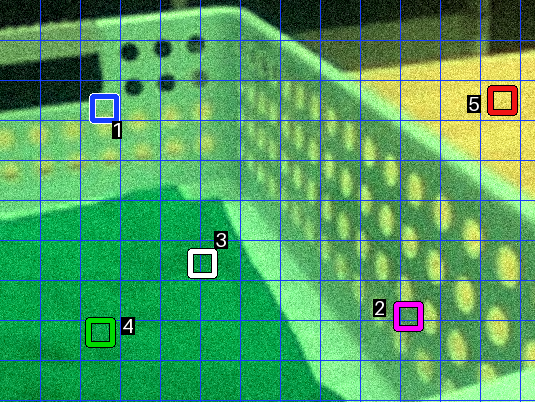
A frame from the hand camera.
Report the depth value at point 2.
It's about 23.5 cm away.
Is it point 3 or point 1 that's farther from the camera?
Point 1.
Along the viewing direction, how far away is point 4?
I'd say 24.2 cm.
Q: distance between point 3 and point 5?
Looks like 29.3 cm.
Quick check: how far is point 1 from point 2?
Close to 19.4 cm.
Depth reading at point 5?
Roughly 50.7 cm from the viewpoint.
